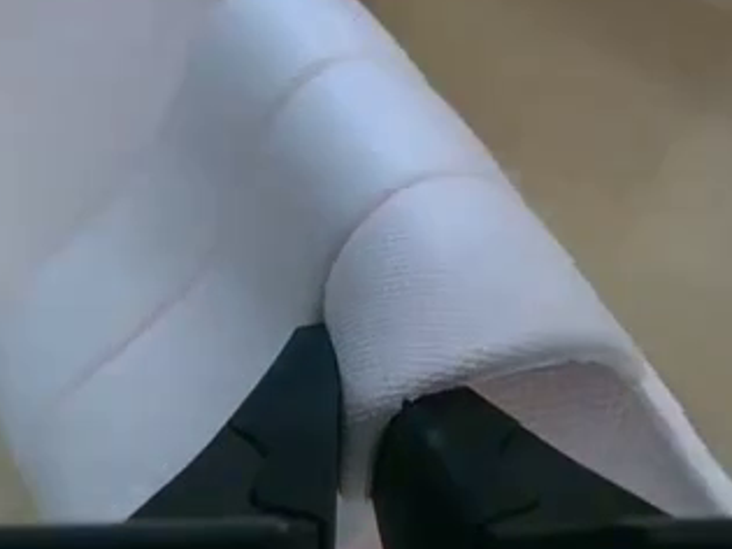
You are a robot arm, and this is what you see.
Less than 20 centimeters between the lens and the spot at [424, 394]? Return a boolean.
true
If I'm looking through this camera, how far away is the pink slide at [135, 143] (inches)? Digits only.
6.0
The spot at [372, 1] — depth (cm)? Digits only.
15.0
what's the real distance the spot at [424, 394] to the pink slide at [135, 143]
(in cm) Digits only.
9.4
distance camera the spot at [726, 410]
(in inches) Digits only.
5.6
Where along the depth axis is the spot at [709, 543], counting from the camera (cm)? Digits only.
3.9
